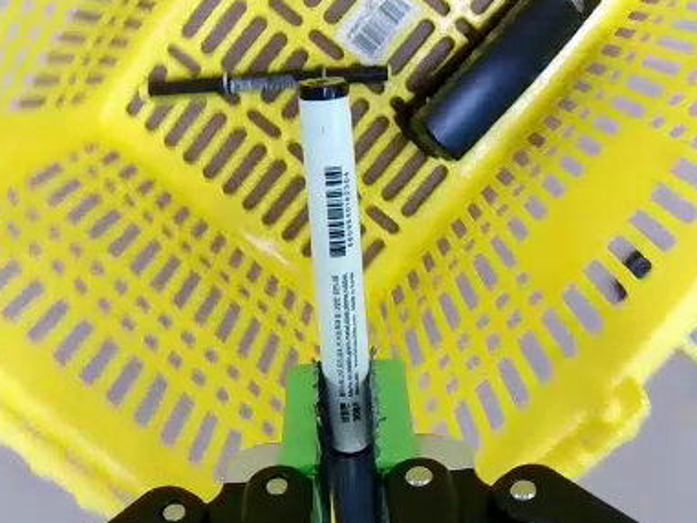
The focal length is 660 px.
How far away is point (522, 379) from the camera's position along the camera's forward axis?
228 millimetres

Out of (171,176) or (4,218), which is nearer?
(4,218)

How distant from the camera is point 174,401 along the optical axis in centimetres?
24.7

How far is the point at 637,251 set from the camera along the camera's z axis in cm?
21.2

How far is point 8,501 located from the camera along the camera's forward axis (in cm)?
45.7

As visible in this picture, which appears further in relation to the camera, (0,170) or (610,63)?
(610,63)

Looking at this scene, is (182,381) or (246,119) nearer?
(182,381)

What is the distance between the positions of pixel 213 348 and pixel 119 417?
67 mm

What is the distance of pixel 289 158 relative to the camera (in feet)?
1.154

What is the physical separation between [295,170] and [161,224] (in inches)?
3.10

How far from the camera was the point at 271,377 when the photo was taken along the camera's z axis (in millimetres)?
297

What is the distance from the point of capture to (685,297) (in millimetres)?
183

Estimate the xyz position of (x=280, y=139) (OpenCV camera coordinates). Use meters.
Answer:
(-0.036, -0.065, 0.348)

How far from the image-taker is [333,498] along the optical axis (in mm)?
141

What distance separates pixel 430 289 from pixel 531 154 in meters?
0.083

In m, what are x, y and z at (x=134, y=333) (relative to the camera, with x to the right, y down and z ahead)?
(-0.085, 0.030, 0.256)

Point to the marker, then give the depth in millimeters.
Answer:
[332, 256], 133 millimeters

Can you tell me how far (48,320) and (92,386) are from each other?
3.1cm
